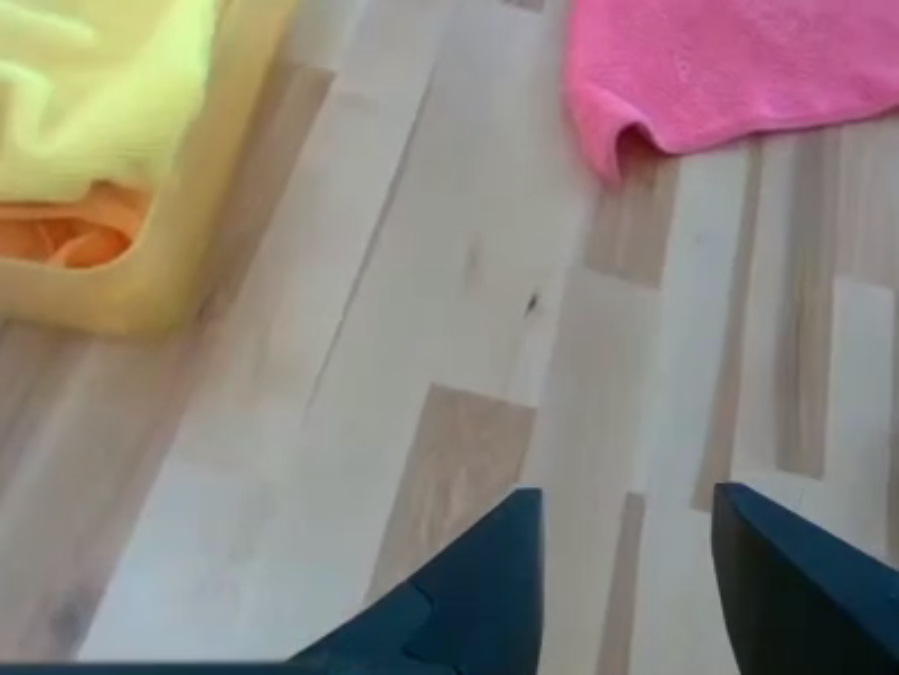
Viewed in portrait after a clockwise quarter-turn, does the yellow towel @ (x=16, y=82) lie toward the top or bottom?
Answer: top
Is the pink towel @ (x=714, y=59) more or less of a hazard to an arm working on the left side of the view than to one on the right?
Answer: less
